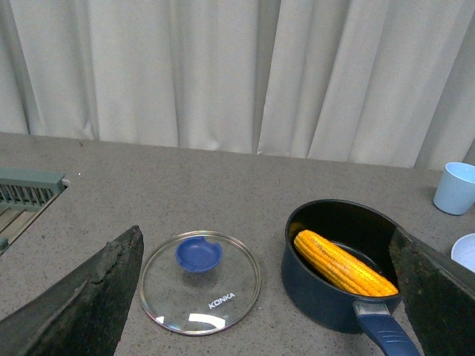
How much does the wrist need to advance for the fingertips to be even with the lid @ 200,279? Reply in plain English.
Looks like 0.213 metres.
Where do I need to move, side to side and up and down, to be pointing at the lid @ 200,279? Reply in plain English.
The move is 0.061 metres left and 0.259 metres down.
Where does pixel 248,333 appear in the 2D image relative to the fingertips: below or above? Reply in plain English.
Pixel 248,333 appears below the fingertips in the 2D image.
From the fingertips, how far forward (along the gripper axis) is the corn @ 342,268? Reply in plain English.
Looks like 0.189 metres.
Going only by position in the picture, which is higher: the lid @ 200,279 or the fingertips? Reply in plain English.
In the picture, the fingertips appear higher than the lid @ 200,279.
